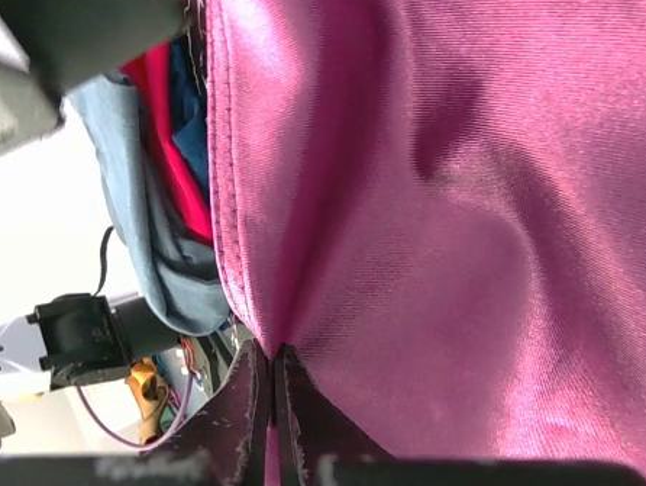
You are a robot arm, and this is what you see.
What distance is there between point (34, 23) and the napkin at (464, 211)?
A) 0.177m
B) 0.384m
A)
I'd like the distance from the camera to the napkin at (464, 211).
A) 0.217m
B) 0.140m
B)
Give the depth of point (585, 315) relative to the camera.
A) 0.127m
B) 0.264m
A)
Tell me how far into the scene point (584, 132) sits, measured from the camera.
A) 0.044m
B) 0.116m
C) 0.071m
B)
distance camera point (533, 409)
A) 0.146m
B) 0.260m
A)
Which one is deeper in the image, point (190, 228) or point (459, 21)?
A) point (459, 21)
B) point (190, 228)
B)
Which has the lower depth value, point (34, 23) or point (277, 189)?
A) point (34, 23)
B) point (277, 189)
B)
